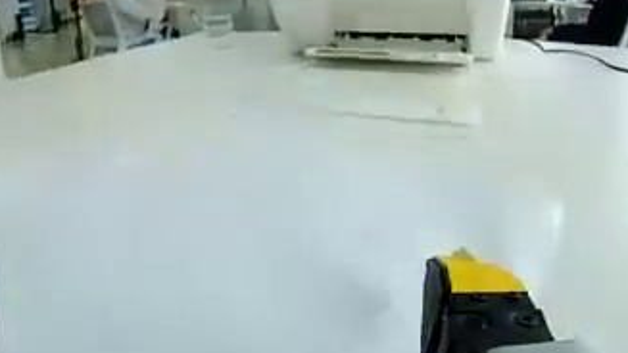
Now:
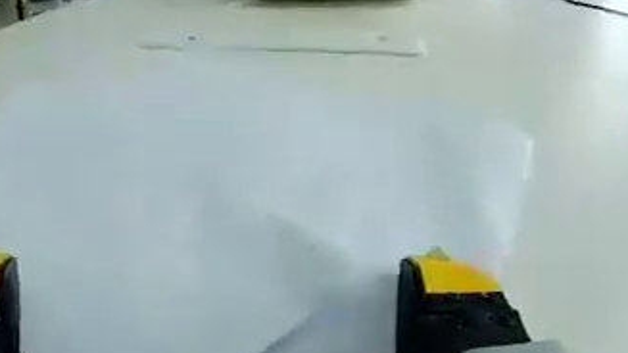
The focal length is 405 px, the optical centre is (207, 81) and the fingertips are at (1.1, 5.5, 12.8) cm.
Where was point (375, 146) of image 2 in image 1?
[419, 212]
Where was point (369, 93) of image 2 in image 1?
[419, 161]
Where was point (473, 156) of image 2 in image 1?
[513, 221]
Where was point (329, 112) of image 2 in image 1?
[380, 178]
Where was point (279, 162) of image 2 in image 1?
[329, 221]
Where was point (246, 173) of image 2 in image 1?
[298, 229]
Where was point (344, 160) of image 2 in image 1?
[389, 222]
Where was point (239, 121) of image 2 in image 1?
[296, 182]
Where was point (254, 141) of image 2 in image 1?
[308, 201]
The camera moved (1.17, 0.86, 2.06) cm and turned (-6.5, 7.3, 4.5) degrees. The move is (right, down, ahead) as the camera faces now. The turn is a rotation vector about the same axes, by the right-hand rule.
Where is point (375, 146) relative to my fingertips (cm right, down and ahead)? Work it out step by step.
Match in image 1: (419, 212)
Lens distortion: too large to triangulate
Estimated depth: about 19.1 cm
Right of the camera: about 8.5 cm
Down from the camera: about 3.3 cm
Offset = (right, down, depth) - fingertips = (8.5, 3.3, 19.1) - (1.1, 5.5, 12.8) = (7.4, -2.2, 6.3) cm
Between the fingers? no
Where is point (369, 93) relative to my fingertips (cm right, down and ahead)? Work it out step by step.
Match in image 1: (419, 161)
Lens distortion: too large to triangulate
Estimated depth: about 25.4 cm
Right of the camera: about 10.8 cm
Down from the camera: about 0.8 cm
Offset = (right, down, depth) - fingertips = (10.8, 0.8, 25.4) - (1.1, 5.5, 12.8) = (9.7, -4.7, 12.6) cm
Between the fingers? no
